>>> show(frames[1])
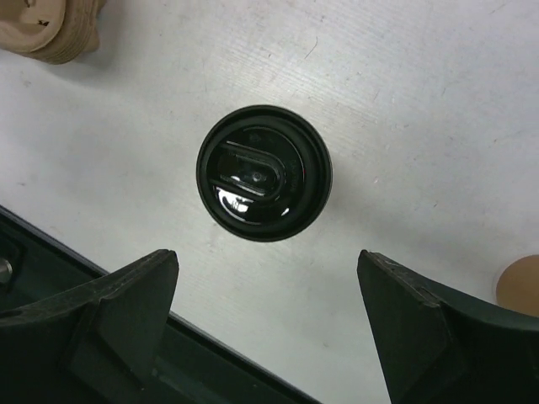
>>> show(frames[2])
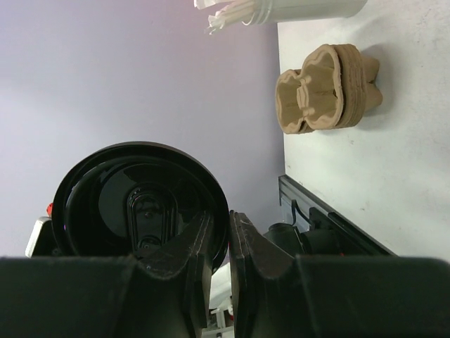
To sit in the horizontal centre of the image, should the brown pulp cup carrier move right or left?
left

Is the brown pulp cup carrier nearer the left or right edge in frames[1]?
left

